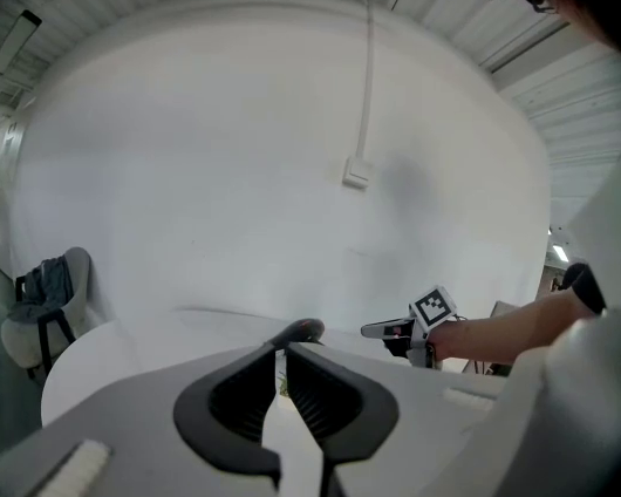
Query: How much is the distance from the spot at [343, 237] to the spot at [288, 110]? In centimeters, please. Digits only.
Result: 50.0
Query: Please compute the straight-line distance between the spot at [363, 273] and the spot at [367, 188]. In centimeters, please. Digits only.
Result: 31.0
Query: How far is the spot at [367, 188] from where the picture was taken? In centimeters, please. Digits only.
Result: 62.0
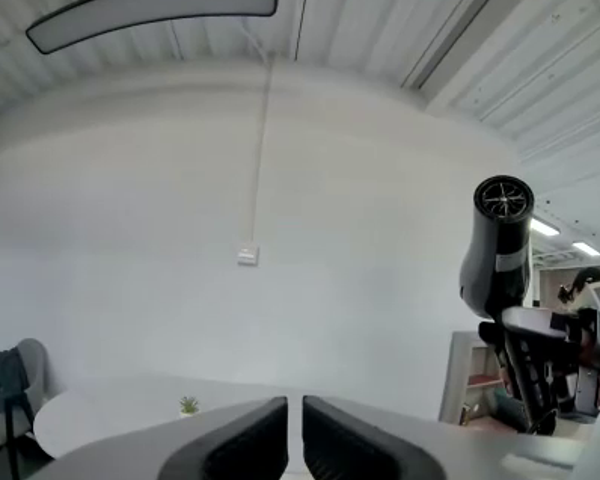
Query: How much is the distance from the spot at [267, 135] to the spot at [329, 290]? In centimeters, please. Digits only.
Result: 83.1
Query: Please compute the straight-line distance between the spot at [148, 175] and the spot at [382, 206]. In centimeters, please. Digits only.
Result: 116.9
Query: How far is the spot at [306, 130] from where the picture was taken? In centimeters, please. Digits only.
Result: 118.2
